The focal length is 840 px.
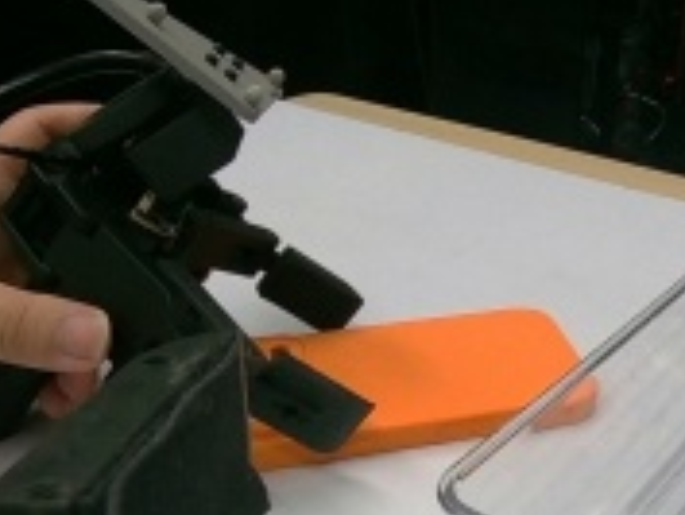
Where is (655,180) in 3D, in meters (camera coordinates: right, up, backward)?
(0.229, 0.058, -0.592)

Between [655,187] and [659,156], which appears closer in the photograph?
[655,187]

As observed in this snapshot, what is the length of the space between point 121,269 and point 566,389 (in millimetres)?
137

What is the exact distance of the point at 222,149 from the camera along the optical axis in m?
0.277

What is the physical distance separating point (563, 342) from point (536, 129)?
5.131 ft

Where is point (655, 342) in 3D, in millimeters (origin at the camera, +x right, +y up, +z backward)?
(92, -25, -235)

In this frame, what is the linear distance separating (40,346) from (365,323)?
165 mm

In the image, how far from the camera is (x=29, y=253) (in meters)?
0.276

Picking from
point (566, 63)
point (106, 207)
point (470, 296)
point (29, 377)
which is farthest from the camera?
point (566, 63)

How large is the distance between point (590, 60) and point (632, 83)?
361mm

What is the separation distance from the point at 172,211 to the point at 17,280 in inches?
2.26

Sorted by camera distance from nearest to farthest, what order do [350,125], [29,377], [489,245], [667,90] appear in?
[29,377] → [489,245] → [350,125] → [667,90]

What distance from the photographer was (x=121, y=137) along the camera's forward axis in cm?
27.3

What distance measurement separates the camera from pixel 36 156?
277 millimetres

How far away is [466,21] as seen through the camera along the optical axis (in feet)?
6.005

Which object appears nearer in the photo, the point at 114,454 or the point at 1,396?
the point at 114,454

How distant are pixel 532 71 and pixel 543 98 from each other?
0.203 ft

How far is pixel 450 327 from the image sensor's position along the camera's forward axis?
355 millimetres

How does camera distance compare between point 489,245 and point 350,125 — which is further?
point 350,125

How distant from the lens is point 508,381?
12.38 inches

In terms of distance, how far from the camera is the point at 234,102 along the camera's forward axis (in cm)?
26.7

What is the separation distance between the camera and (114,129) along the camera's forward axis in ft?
0.890

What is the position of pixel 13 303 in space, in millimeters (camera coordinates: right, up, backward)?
(-92, -14, -261)
